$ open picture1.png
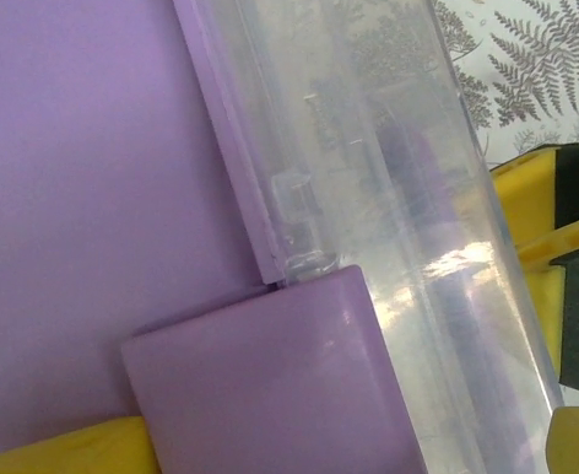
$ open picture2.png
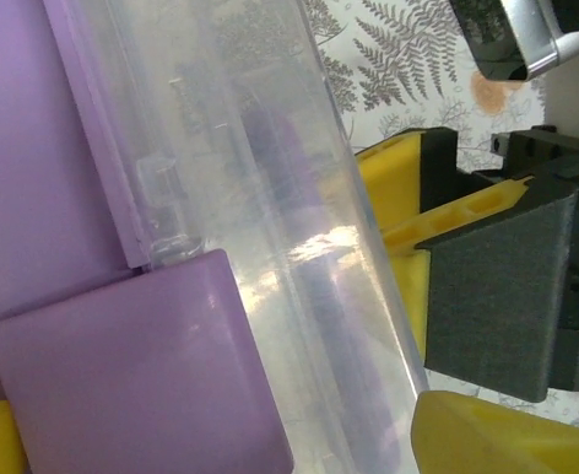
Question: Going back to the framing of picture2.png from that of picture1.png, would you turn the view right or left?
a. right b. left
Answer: a

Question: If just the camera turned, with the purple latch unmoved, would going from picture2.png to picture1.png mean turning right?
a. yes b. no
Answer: b

